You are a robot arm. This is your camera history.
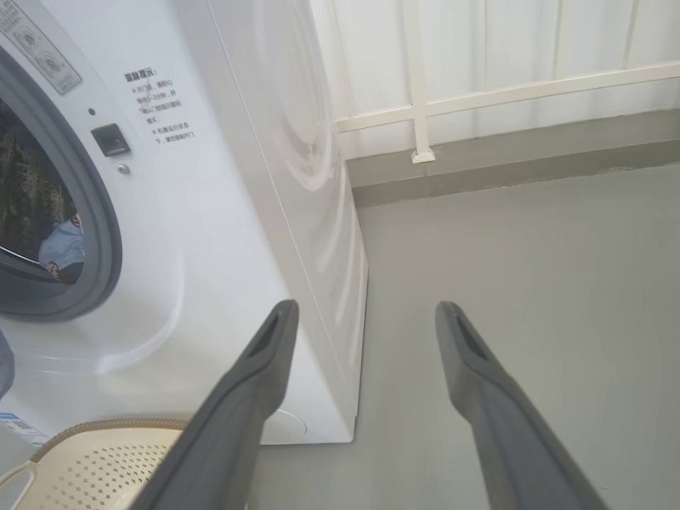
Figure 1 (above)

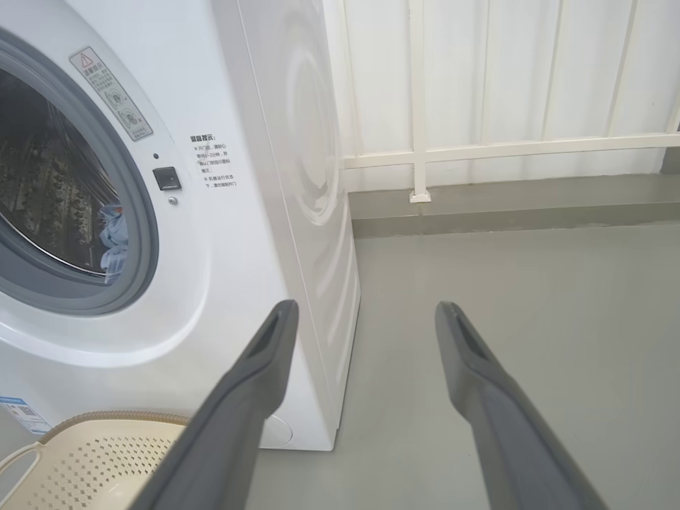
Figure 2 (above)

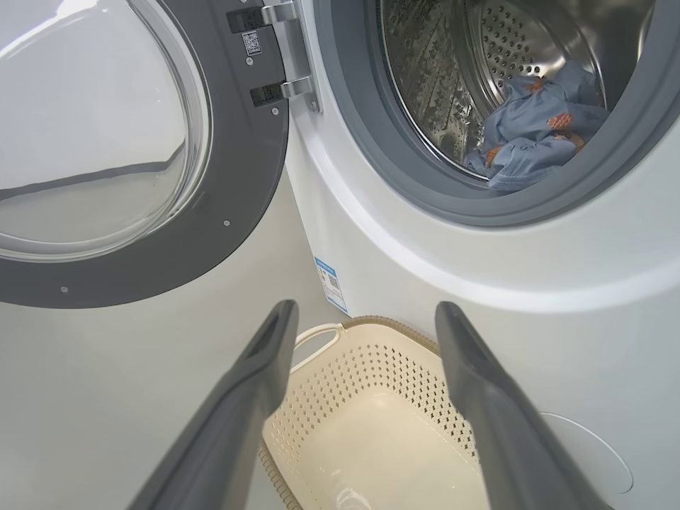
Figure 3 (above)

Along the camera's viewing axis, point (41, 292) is 15.5in out.
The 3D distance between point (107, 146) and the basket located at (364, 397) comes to 17.6in.
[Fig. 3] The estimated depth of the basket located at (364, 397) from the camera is 20.1in.
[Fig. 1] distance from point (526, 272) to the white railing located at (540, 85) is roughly 21.9in
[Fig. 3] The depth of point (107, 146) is 13.8in.
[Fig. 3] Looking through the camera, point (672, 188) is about 7.3in away.
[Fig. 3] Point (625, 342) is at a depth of 9.2in.
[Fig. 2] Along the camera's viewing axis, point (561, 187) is 41.4in out.
